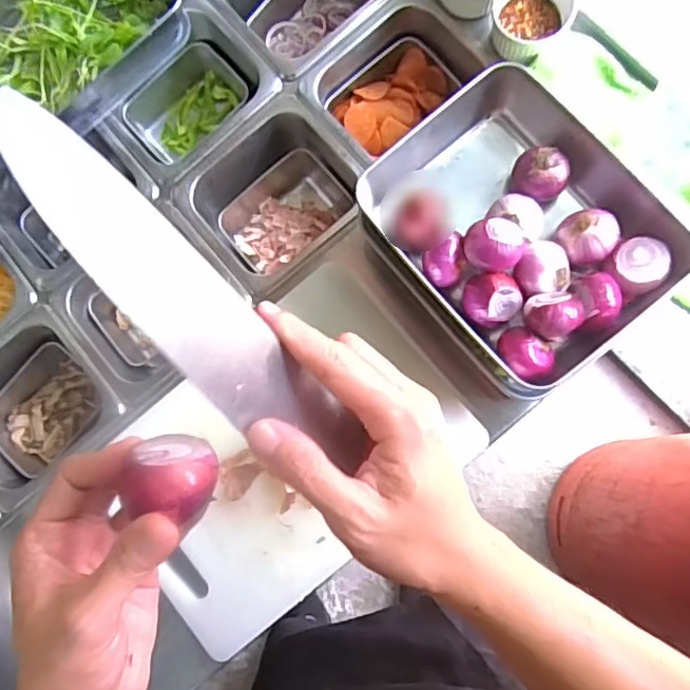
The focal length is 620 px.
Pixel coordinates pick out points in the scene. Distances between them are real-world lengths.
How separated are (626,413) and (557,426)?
143 mm

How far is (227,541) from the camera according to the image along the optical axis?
1.955ft

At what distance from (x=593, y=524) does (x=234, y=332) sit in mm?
988

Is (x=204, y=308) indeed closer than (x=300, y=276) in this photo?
Yes

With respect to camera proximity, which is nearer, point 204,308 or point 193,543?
point 204,308

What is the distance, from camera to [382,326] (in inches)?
25.32

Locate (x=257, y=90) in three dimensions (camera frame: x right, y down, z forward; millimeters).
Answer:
(-97, -279, 697)

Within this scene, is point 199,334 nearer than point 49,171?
No

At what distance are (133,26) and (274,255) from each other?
0.29 m

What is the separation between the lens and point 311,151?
0.71 metres

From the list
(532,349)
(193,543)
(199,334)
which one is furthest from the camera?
(193,543)

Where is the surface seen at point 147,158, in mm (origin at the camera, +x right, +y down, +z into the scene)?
(-223, -208, 698)

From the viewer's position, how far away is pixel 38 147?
21.1 cm

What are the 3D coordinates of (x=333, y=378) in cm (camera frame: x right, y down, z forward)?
(-0.6, 1.6, 29.8)

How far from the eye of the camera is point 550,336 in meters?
0.53

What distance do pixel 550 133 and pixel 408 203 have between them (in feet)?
0.50

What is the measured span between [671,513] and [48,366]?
0.80m

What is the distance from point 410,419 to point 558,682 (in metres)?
0.15

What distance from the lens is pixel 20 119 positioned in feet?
0.68

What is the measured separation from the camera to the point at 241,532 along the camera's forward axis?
1.954ft

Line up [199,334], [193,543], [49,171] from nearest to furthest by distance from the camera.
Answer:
[49,171], [199,334], [193,543]

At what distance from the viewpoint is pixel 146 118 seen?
0.80 metres

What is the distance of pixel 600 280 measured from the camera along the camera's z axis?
1.809 feet
